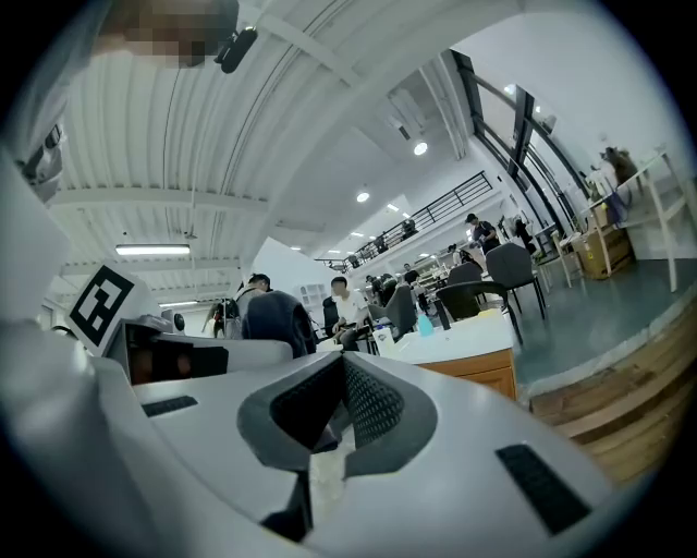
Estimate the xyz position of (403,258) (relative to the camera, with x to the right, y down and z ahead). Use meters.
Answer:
(2.252, -0.582, 6.194)

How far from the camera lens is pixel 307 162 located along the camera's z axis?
1.577 m

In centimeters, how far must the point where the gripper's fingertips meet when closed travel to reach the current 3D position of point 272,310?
6.2

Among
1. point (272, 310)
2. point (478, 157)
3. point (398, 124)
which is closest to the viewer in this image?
point (272, 310)

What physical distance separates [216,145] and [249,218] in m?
1.326

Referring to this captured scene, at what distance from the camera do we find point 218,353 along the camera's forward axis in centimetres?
8.1

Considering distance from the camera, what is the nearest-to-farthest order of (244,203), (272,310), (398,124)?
(272,310)
(244,203)
(398,124)

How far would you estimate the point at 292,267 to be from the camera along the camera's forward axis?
4572mm

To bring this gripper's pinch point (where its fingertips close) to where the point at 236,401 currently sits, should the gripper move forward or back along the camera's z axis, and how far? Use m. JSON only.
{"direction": "back", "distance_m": 0.062}

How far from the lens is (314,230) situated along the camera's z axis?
646.9 centimetres

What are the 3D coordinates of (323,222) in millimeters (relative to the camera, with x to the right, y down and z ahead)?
(-870, -2048, 6436)

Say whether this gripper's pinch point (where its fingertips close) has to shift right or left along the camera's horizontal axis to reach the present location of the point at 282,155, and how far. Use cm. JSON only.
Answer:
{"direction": "left", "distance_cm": 71.7}

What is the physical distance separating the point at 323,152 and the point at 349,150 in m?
3.238

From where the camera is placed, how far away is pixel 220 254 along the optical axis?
9.580 ft

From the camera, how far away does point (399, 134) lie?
369.7 centimetres

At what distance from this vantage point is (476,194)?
4.288 m

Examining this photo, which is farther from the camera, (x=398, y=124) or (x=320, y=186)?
(x=320, y=186)

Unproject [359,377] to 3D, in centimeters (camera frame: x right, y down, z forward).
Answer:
(0.8, 5.9, 8.4)

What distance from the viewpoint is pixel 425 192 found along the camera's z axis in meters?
5.376

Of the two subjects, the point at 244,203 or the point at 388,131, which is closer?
the point at 244,203

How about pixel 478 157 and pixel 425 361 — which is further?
pixel 478 157

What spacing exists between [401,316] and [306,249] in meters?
5.239

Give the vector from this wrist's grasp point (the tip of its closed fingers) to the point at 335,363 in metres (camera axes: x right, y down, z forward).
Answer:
(0.001, 0.003, -0.011)

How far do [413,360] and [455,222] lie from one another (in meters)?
5.787

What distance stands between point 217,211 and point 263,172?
3.082 feet

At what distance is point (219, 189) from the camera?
161.7 cm

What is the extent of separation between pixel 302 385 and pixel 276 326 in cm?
6.5
